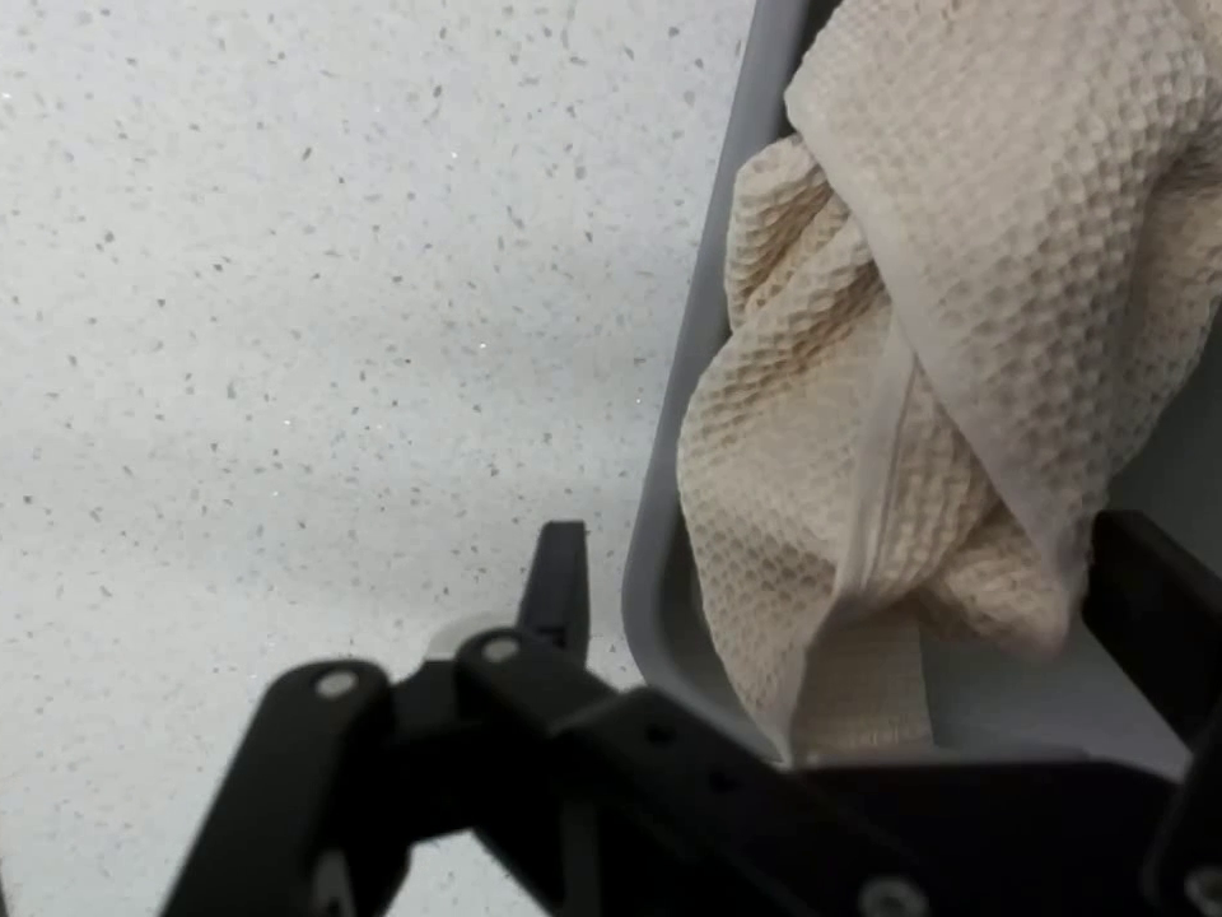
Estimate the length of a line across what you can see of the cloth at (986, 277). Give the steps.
Actual size ≈ 9.9 cm
Edge pixels: (793, 134), (1164, 408)
Apparent size = √((1164 - 793)² + (408 - 134)²) = 461 px
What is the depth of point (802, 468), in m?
0.191
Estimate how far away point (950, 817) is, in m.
0.086
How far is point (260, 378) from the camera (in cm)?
27.4
